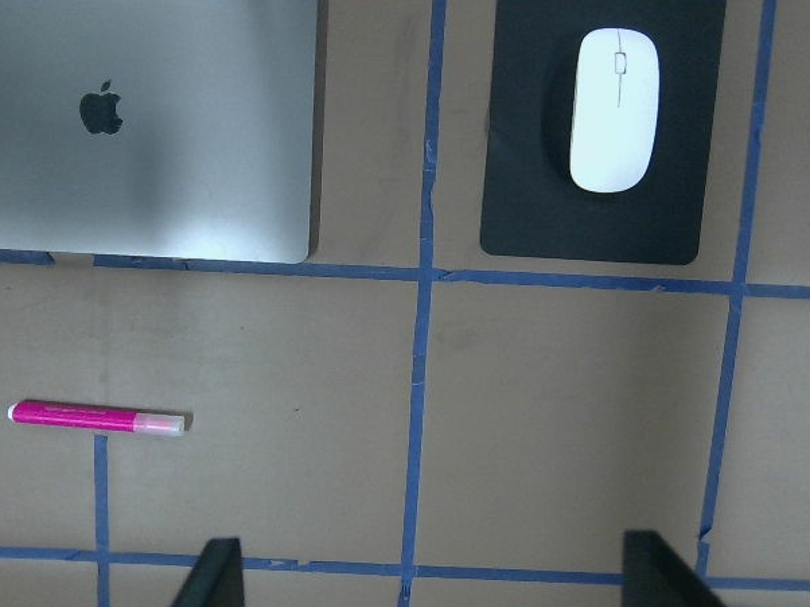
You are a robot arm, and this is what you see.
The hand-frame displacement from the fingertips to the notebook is 181 mm to the left, 131 mm up and 313 mm forward.
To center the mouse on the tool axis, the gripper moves 150 mm to the right and 175 mm up.
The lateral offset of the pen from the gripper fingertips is 231 mm to the left.
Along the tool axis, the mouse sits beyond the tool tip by 299 mm.
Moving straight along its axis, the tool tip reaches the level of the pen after 317 mm.
